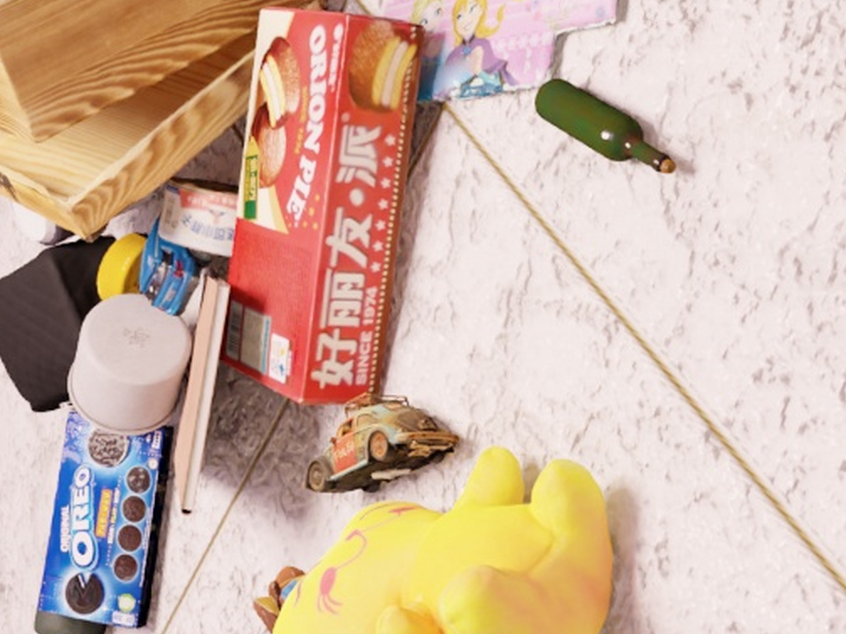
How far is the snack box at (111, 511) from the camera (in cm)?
115.3
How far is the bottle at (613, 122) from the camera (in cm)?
79.4
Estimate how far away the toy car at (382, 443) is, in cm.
90.2
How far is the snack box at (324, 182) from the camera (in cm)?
96.5
